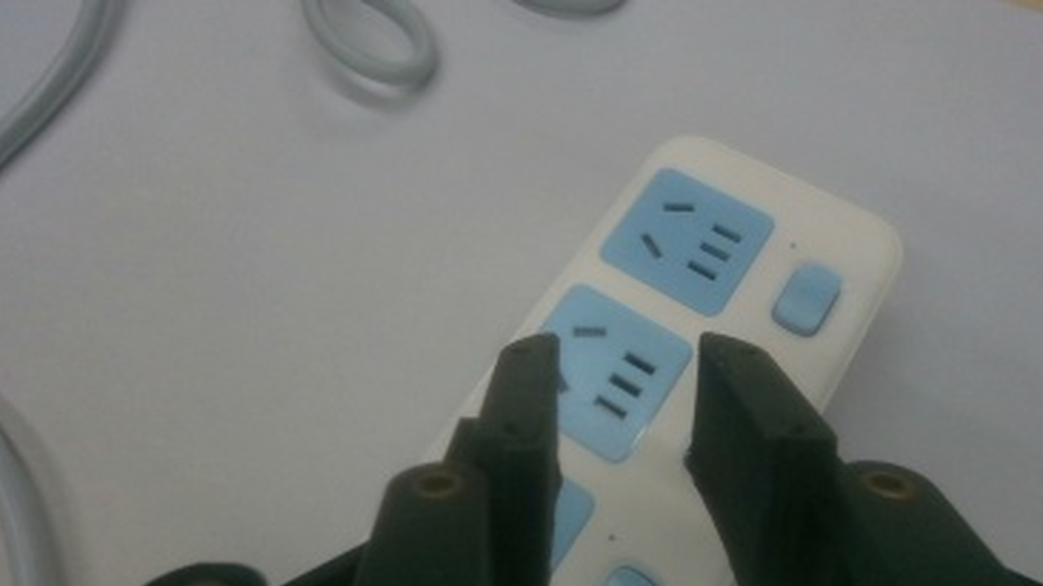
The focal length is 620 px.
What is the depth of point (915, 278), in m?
0.18
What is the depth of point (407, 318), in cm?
18.6
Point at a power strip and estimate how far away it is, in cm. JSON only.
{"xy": [727, 250], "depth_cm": 15.4}
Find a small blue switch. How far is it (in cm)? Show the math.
Pixel: (807, 298)
Edges: (784, 287), (830, 310)
Size in the image = √((830 − 784)² + (310 − 287)²) = 51 px
True size ≈ 1.2 cm
Distance from the camera = focal length × true size / size in the image = 620 × 1.2 / 51 = 14.6 cm
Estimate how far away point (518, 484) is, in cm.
7.3
